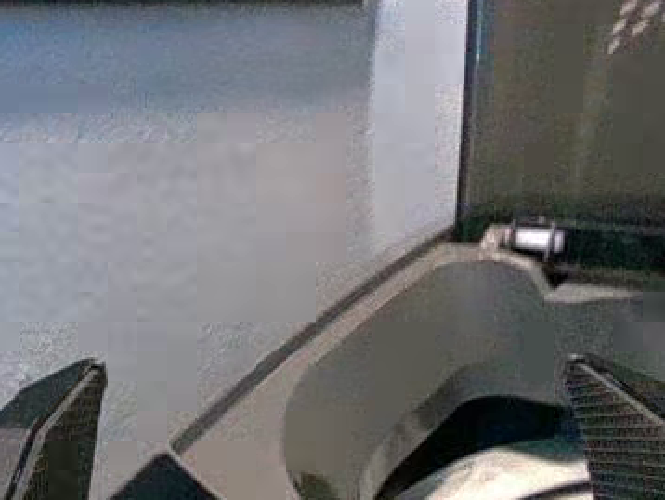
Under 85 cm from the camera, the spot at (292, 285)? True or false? True
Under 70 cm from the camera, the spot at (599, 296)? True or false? True
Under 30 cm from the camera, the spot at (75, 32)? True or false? False
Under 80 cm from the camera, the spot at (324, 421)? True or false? True
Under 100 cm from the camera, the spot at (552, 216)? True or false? True
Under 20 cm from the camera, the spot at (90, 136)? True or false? False
